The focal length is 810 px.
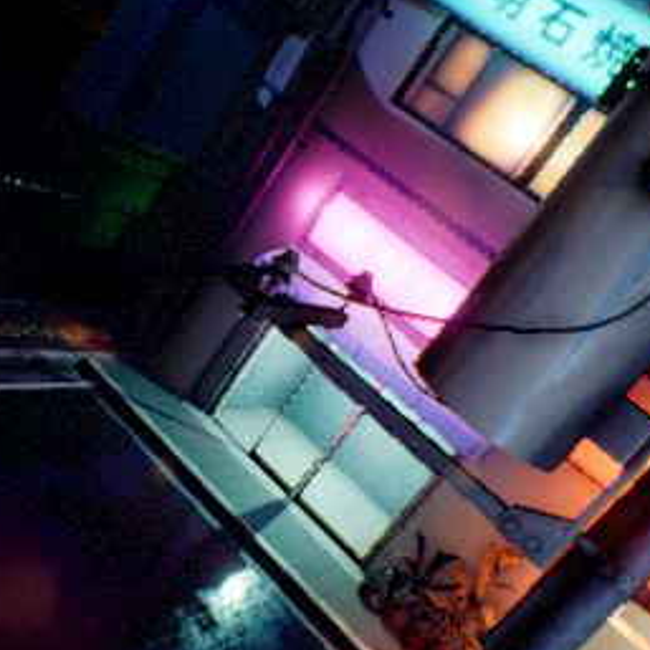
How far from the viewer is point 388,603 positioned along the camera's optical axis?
534 inches

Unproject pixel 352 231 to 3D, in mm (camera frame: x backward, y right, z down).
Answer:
(-14661, 415, -1596)

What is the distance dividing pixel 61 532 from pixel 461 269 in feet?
25.9

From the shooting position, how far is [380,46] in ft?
47.7

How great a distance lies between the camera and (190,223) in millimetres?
18028

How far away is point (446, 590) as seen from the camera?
13781mm

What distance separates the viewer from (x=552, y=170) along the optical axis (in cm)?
1385

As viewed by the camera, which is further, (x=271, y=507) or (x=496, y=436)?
(x=271, y=507)

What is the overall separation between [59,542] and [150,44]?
2184 inches

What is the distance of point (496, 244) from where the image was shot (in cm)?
1351

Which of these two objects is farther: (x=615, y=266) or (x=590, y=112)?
(x=590, y=112)

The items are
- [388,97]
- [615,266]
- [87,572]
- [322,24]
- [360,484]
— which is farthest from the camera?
[360,484]

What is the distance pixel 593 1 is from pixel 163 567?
10.5 metres

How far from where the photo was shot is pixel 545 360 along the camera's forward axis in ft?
11.1

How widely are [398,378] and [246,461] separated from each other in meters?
3.77

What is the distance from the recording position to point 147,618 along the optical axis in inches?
397

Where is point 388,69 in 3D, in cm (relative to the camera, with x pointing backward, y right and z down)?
(-1447, 99, -430)

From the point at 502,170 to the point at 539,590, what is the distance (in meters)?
11.2

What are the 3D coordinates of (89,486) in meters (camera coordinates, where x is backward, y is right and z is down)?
(-11.77, -3.59, 2.47)

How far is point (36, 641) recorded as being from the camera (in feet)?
28.1

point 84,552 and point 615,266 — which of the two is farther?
point 84,552

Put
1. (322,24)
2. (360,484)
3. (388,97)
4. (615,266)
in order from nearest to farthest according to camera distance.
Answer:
(615,266) < (388,97) < (322,24) < (360,484)

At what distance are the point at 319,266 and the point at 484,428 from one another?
11.9m
